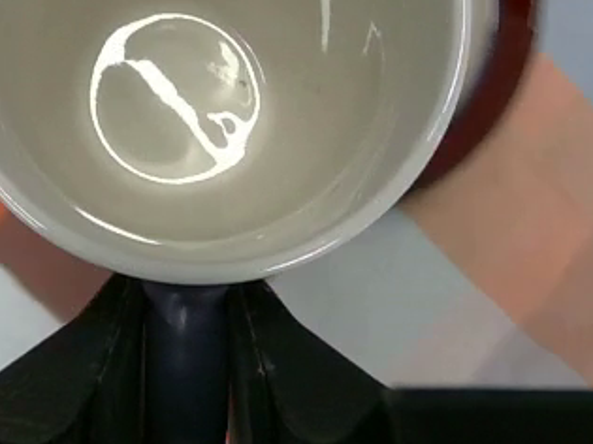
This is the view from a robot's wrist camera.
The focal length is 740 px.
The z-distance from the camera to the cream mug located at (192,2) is 14.2 cm.
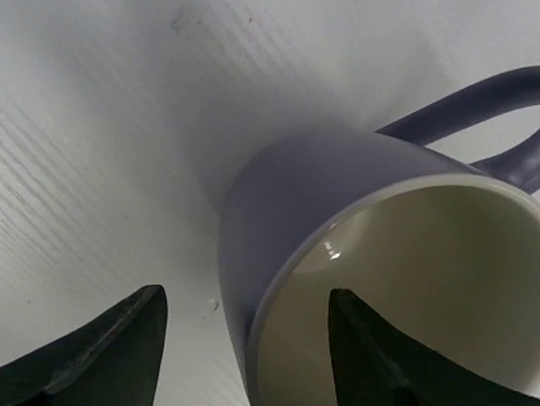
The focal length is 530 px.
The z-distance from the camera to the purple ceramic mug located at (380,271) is 19.7 cm.
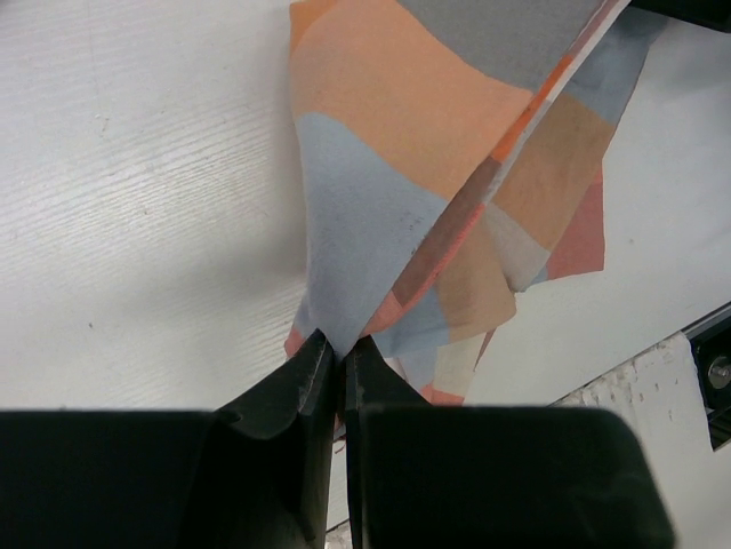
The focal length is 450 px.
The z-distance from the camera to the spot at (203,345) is 27.0 cm.
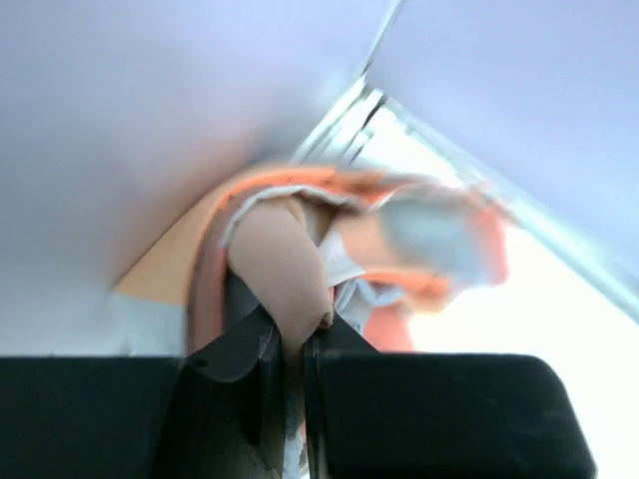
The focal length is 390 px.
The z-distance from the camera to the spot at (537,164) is 33.4 cm.
